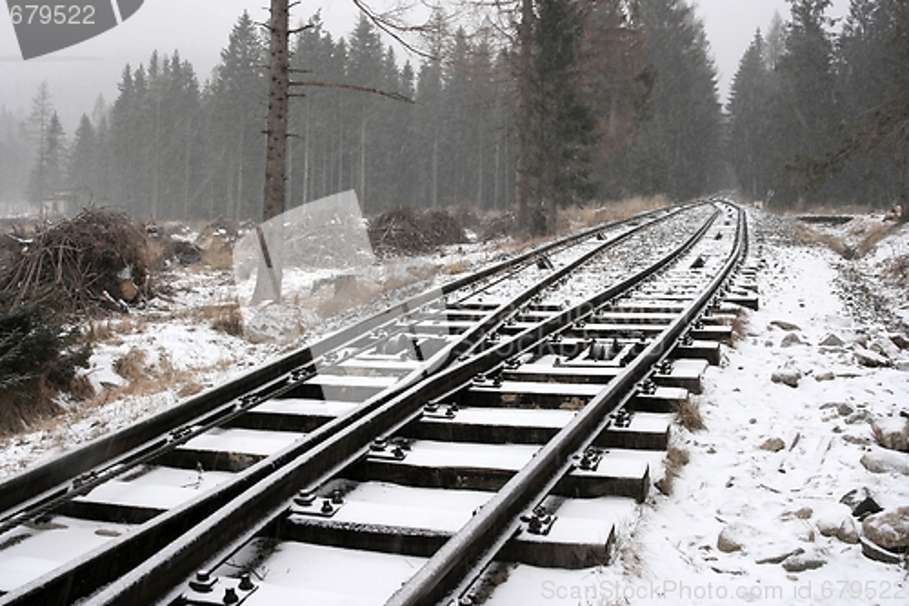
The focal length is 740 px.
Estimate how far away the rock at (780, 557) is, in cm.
322.3
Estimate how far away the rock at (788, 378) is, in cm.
582.8
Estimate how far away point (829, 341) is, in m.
7.004
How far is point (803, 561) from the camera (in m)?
3.162
